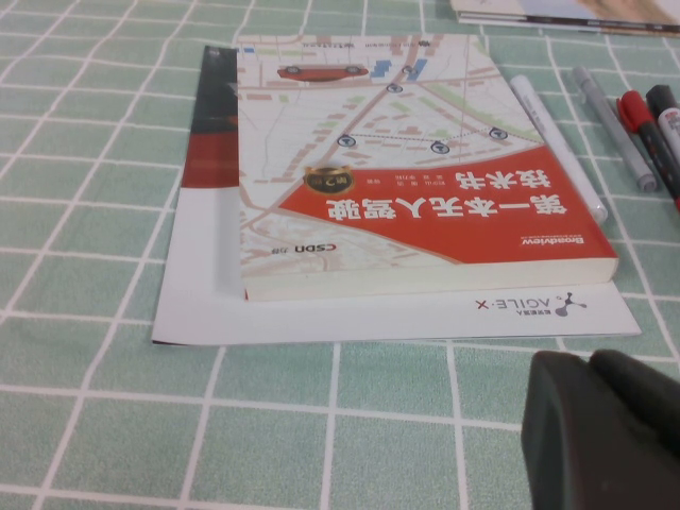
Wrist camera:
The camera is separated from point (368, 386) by 10.9 inches.
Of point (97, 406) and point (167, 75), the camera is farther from point (167, 75).
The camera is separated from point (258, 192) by 14.2 inches.
